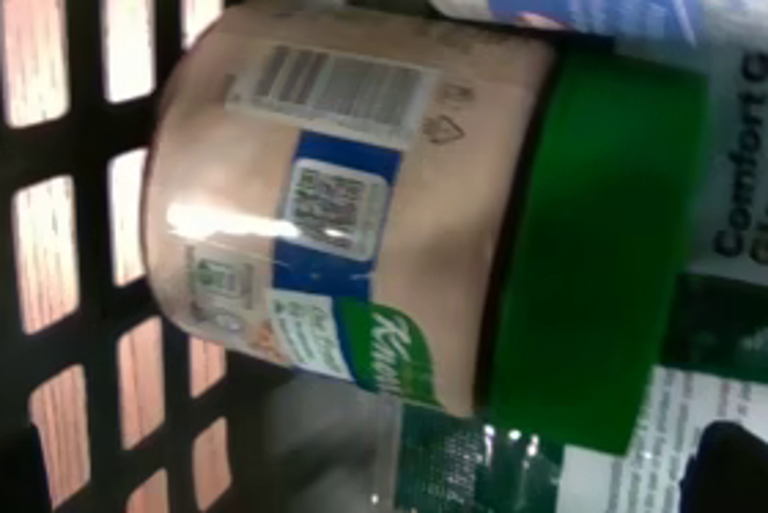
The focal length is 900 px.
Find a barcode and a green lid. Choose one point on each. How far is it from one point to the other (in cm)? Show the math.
Barcode: pixel (360, 94), depth ≈ 13.7 cm
Green lid: pixel (615, 168), depth ≈ 12.6 cm
Difference across the image ≈ 3.8 cm
Depth difference = 13.7 − 12.6 = 1.1 cm
Total distance = √(difference across the image² + depth difference²) = √(3.8² + 1.1²) = 4.0 cm
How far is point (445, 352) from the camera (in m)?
0.132
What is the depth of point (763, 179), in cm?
16.7
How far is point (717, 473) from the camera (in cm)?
8.8
